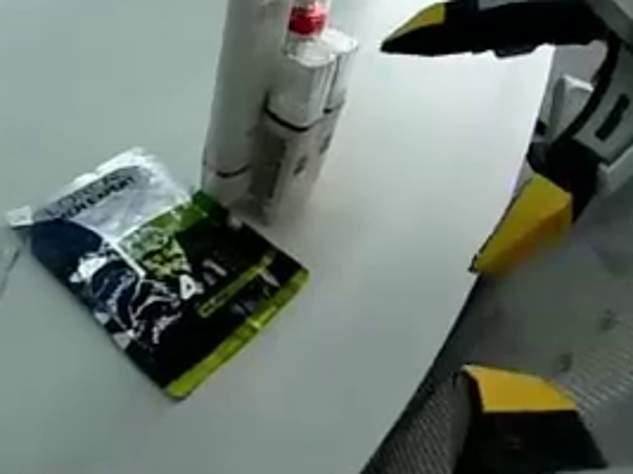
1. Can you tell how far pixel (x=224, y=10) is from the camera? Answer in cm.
About 56.2 centimeters
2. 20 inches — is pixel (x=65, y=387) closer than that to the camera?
Yes
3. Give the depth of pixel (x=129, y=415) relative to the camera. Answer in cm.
About 22.2 centimeters
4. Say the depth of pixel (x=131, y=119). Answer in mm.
About 370 millimeters
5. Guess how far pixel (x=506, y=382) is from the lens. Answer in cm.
About 10.8 centimeters
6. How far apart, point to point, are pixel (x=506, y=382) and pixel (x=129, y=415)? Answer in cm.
About 18.2 centimeters
